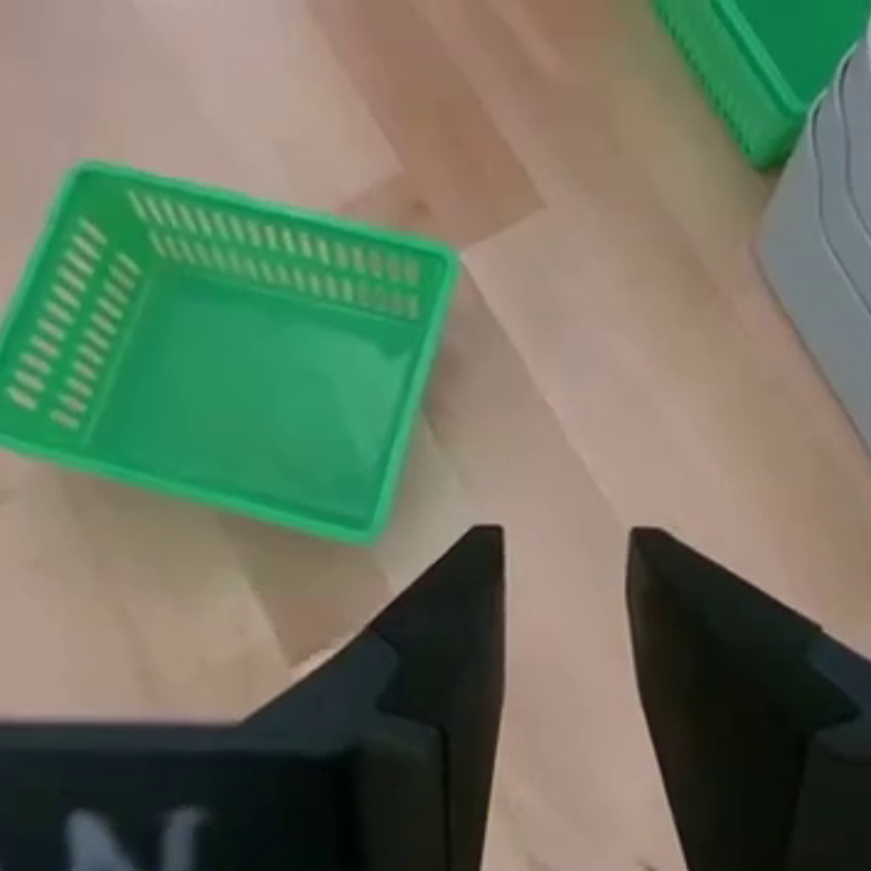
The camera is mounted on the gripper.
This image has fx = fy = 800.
How far is the green basket near column 210, row 357 in front of your fingers, counting only the gripper's forward direction?
[a] 74.1 centimeters
[b] 34.4 centimeters
[c] 23.5 centimeters
[d] 50.5 centimeters
c
